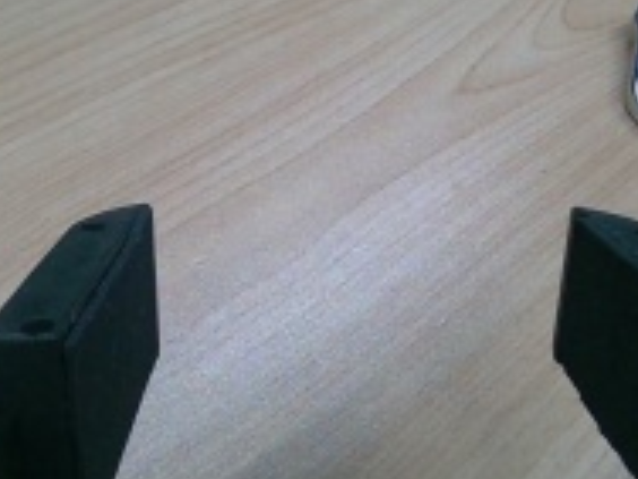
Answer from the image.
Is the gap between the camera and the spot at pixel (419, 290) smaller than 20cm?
yes
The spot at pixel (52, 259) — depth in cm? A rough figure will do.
Somewhere near 8cm.
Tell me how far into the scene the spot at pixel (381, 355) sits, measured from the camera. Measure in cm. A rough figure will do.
Looks like 14cm.
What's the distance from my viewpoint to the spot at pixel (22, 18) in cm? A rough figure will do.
The spot at pixel (22, 18) sits about 19cm away.
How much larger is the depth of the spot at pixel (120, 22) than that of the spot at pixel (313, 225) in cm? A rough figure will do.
The spot at pixel (120, 22) is farther by 4cm.
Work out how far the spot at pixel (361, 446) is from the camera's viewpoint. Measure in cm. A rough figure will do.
Roughly 13cm.
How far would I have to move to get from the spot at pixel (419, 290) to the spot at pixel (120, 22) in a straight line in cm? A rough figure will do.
I'd say 11cm.
